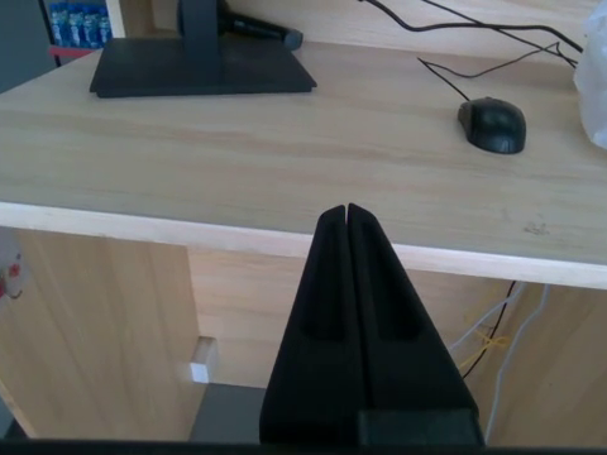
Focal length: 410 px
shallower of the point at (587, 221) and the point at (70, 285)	the point at (587, 221)
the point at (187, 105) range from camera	40 centimetres
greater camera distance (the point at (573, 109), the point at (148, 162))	the point at (573, 109)
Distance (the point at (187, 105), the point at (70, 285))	24 centimetres
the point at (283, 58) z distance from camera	49 centimetres
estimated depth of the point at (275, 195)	29 centimetres
